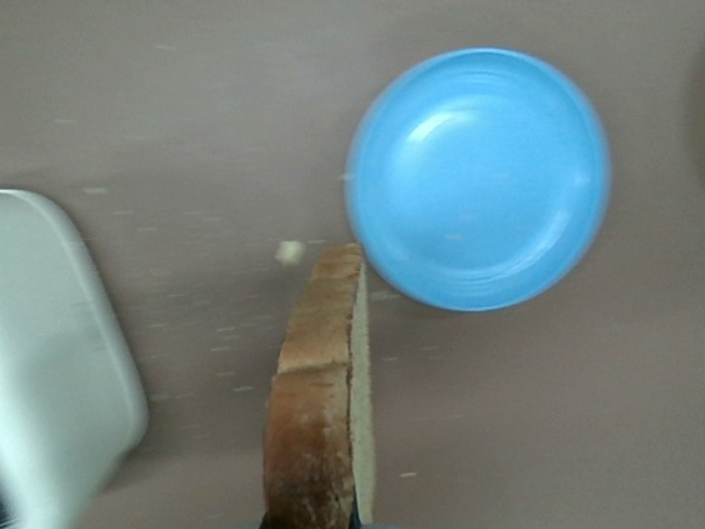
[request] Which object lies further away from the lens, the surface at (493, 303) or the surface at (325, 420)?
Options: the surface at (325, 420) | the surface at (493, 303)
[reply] the surface at (493, 303)
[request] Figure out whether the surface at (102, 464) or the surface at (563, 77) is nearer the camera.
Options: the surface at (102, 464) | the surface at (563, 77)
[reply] the surface at (102, 464)
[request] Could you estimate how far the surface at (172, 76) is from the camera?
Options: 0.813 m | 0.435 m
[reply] 0.435 m
